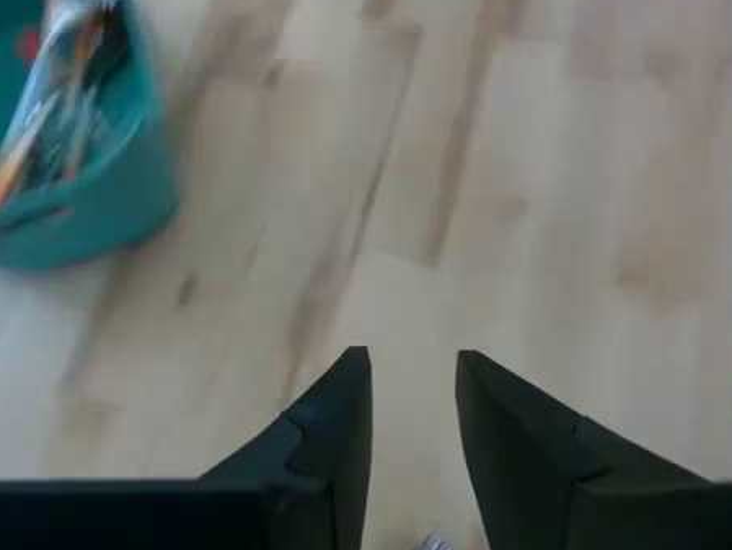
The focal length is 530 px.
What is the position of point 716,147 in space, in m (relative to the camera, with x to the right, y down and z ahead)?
(0.194, -0.070, 0.290)

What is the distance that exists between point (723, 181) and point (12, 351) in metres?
0.39

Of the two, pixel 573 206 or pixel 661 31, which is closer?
pixel 573 206

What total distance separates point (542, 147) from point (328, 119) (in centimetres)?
12.4

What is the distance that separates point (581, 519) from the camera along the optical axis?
2.24 inches

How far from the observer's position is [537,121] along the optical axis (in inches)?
11.93

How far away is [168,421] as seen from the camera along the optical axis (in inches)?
10.25

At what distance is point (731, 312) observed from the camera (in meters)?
0.26

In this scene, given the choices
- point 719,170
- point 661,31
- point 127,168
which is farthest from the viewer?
point 661,31

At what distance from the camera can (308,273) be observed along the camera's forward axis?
0.28 meters

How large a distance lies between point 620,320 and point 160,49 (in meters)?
0.32

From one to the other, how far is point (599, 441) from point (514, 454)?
0.039 feet

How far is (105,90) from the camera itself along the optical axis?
0.33 m

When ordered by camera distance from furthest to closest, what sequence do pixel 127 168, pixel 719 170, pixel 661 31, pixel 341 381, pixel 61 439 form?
pixel 661 31
pixel 719 170
pixel 61 439
pixel 127 168
pixel 341 381

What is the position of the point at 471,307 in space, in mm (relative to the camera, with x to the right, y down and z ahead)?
(54, 17, 269)

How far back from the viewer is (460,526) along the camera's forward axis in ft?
0.77

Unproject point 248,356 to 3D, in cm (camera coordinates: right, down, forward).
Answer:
(-6.0, 4.2, 26.9)

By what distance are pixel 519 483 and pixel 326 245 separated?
0.22 metres

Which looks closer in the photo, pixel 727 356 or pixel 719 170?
pixel 727 356

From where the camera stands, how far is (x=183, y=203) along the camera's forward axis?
0.30m

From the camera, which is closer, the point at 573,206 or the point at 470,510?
the point at 470,510

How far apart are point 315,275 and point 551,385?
131 millimetres

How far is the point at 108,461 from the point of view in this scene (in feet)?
0.84
